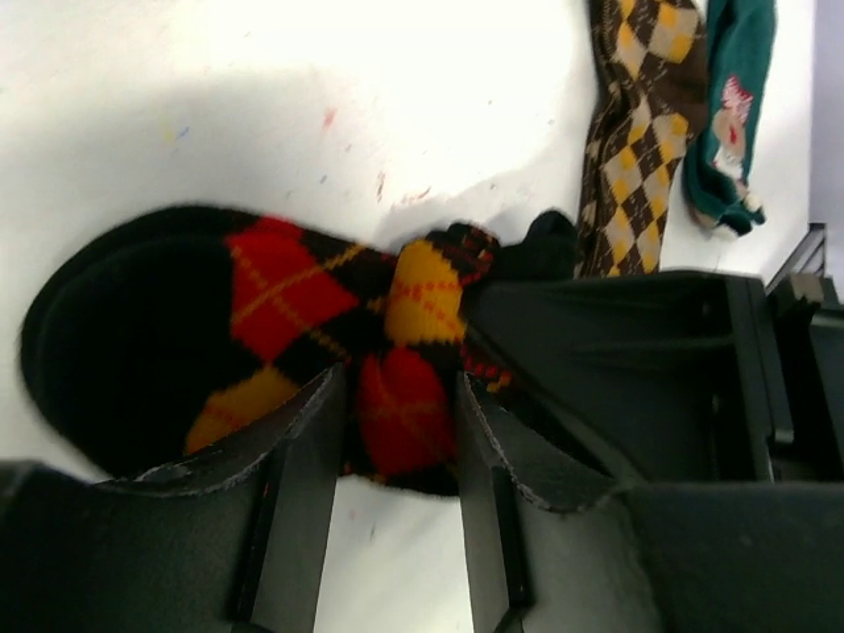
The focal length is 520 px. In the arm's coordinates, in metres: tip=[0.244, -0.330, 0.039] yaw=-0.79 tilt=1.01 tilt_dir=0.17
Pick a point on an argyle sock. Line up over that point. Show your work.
Argyle sock: pixel (649, 42)
Where the gripper would land: (399, 381)
Offset right in the picture ≈ 0.164 m
Offset up in the picture ≈ 0.141 m
Picture right, in the arm's axes = (cos(yaw), sin(yaw)) = (cos(-0.79), sin(-0.79)) = (0.704, -0.710)
Picture up, in the arm's axes = (-sin(yaw), cos(yaw)) = (0.710, 0.704)
Move = offset right × picture right + offset up × picture up = 0.164 × (0.704, -0.710) + 0.141 × (0.710, 0.704) = (0.216, -0.017) m
New position = tip + move = (0.244, -0.330) + (0.216, -0.017) = (0.460, -0.347) m
Distance to move = √(0.216² + (-0.017)²) = 0.217 m
Lined up before the move (within 0.02 m)? 0.217 ≥ 0.02, so no
